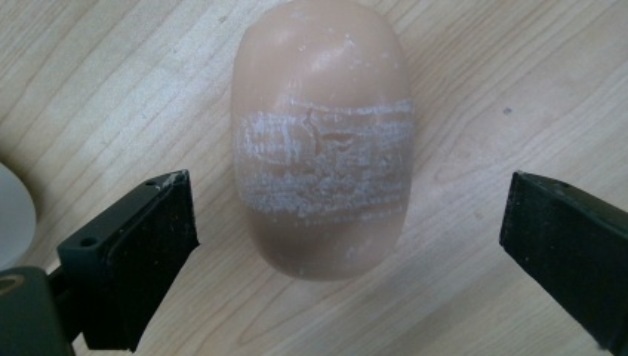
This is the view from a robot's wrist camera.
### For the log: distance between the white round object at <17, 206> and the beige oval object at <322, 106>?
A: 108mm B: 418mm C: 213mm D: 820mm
A

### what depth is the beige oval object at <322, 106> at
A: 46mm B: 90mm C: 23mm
B

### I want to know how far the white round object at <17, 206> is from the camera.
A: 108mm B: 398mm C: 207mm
A

